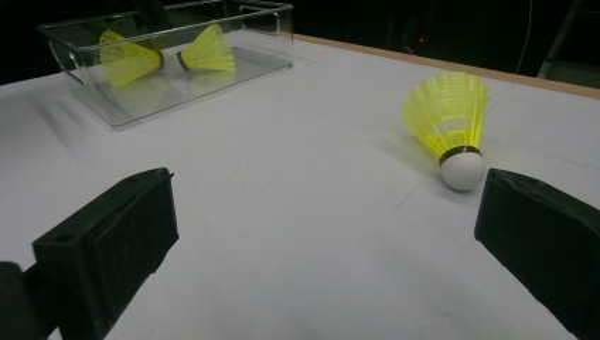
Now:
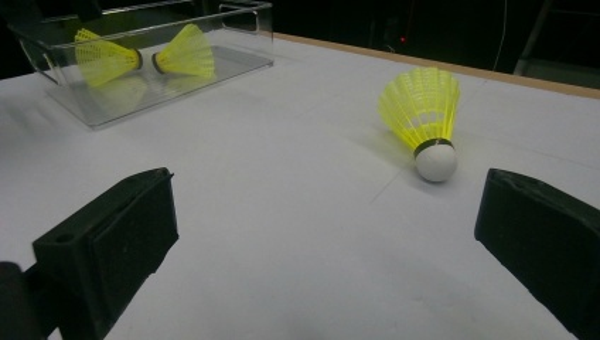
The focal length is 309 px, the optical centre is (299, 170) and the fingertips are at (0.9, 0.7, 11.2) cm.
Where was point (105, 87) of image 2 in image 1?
[127, 87]
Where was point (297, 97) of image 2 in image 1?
[318, 99]
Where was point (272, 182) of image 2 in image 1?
[291, 186]
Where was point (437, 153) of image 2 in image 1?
[464, 161]
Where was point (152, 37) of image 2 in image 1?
[174, 38]
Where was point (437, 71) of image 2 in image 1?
[466, 76]
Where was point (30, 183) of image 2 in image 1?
[55, 181]
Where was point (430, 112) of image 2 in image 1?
[457, 118]
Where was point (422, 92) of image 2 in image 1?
[449, 98]
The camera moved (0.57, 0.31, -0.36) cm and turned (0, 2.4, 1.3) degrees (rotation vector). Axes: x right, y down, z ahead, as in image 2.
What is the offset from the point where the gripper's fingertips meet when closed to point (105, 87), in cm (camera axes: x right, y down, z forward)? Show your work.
Match in image 1: (127, 87)
Lens distortion: small
With the camera's turn undone = (127, 87) rotated by (0, -2.4, -1.3) degrees = (108, 89)
Shift in x = 108 - 105 = 3 px, too small to triangulate
Estimated depth ≈ 28.4 cm
Right of the camera ≈ -18.0 cm
Down from the camera ≈ -7.7 cm
From the fingertips = (right, down, depth) - fingertips = (-18.0, -7.7, 28.4) - (0.9, 0.7, 11.2) = (-18.9, -8.4, 17.2) cm
Would closing now pinch that exact spot? no
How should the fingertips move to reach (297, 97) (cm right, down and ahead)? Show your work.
Match in image 1: (318, 99)
Lens distortion: small
With the camera's turn undone = (318, 99) rotated by (0, -2.4, -1.3) degrees = (303, 99)
Shift in x = 303 - 297 = 6 px, too small to triangulate
Estimated depth ≈ 34.5 cm
Right of the camera = (x - centre x) * depth / focal length = (297 - 299) * 34.5 / 309 = -0.2 cm
Down from the camera = (y - centre y) * depth / focal length = (97 - 170) * 34.5 / 309 = -8.2 cm
From the fingertips = (right, down, depth) - fingertips = (-0.2, -8.2, 34.5) - (0.9, 0.7, 11.2) = (-1.1, -8.9, 23.3) cm
Would closing now pinch that exact spot? no
